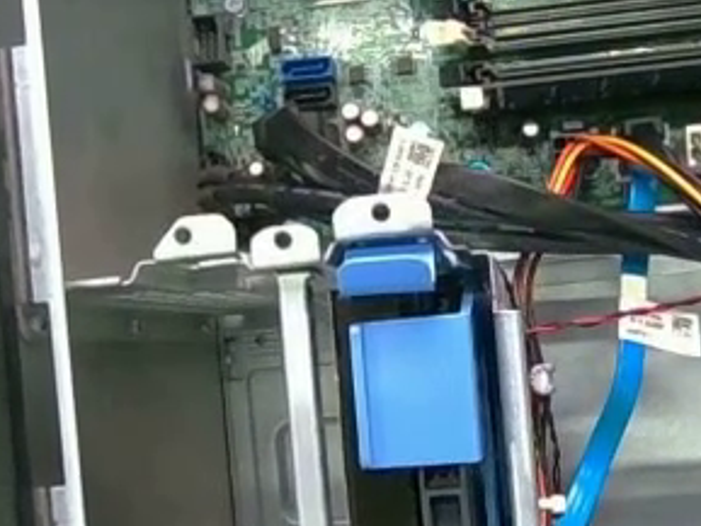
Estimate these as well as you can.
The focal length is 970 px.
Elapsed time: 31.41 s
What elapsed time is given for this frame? The elapsed time given is 31.41 s.
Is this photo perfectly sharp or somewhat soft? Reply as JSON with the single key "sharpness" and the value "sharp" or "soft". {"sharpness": "soft"}
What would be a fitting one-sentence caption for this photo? The inside of an open computer case shows a green circuit board, bundled cables and metal brackets.
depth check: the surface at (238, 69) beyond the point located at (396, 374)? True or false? true
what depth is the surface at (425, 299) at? 178 millimeters
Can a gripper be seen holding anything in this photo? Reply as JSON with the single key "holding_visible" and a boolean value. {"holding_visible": false}
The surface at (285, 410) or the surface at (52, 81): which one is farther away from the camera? the surface at (285, 410)
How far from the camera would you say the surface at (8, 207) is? 170 millimeters
